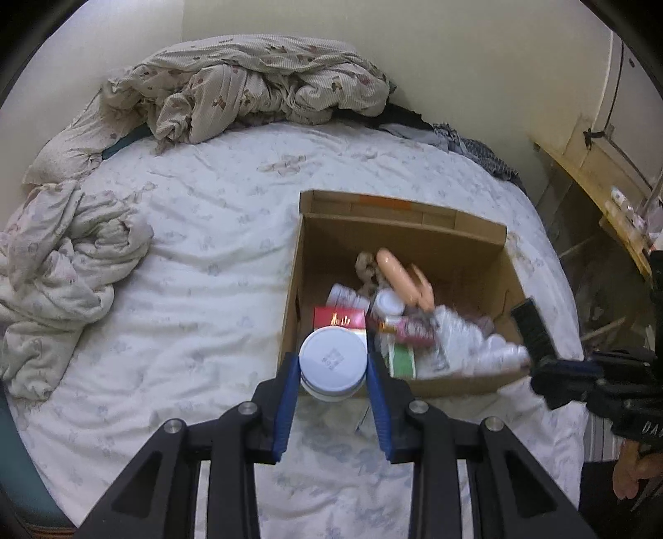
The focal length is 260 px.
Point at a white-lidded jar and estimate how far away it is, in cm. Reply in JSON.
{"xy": [332, 354], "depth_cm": 11.9}
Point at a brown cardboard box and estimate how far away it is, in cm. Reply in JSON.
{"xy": [459, 249], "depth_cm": 30.8}
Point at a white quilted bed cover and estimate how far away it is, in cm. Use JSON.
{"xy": [187, 339], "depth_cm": 28.1}
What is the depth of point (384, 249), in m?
0.319
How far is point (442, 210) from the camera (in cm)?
44.4
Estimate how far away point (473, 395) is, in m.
0.266
